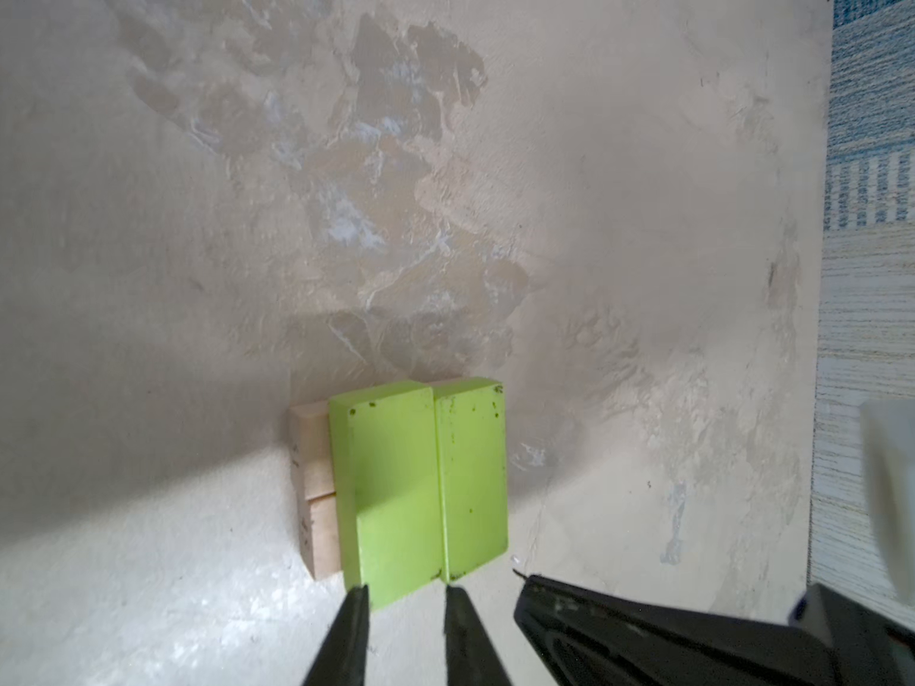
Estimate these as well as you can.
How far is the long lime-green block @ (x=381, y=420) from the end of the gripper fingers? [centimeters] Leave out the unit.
3.9
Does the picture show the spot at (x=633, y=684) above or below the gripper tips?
below
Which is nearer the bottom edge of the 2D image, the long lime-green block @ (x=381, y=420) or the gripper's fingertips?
the gripper's fingertips
